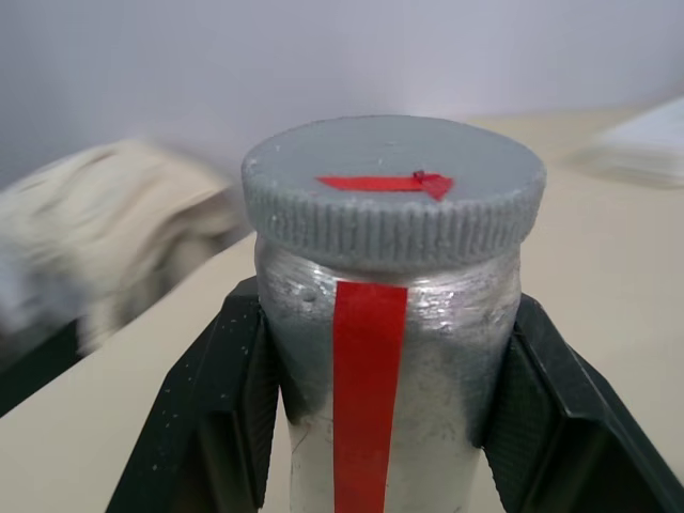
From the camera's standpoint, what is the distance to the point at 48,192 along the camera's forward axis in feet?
2.552

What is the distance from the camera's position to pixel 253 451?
0.211 feet

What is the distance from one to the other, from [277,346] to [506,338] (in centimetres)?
3.7

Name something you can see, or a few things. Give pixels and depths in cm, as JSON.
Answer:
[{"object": "jar", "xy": [389, 375], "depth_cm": 6.0}]

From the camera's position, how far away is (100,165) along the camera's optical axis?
2.612ft

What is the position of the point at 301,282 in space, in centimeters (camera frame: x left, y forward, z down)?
(0.6, 6.0, 0.4)

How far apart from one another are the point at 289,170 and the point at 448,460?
5.5 centimetres

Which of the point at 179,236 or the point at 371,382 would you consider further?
the point at 179,236

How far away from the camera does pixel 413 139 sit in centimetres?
7.7

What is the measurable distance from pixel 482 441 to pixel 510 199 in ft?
0.152

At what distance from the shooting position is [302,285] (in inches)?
2.38

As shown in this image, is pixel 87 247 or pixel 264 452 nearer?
pixel 264 452

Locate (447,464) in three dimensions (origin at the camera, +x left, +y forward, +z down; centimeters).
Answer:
(-1.8, 7.2, 3.6)

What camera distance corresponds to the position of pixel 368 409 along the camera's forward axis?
0.063m

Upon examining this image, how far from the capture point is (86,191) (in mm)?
775

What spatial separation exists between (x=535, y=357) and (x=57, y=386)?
0.856 ft

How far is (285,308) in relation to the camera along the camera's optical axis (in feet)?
0.209

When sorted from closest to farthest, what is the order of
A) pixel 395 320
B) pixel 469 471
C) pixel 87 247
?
pixel 395 320
pixel 469 471
pixel 87 247
